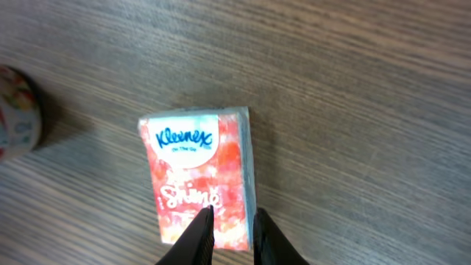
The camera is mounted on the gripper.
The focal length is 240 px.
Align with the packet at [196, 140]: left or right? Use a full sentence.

To grasp the packet at [196, 140], the jaws have to slide left.

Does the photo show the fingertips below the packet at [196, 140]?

Yes.

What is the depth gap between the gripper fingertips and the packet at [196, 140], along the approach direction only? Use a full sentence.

The approach-axis offset between the TCP and the packet at [196, 140] is 0.026 m.

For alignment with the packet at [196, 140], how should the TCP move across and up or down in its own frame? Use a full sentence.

The in-plane displacement from the gripper axis to the packet at [196, 140] amounts to 0.017 m to the left and 0.022 m up.

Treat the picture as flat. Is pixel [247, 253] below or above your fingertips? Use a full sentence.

Pixel [247, 253] appears below the fingertips in the picture.

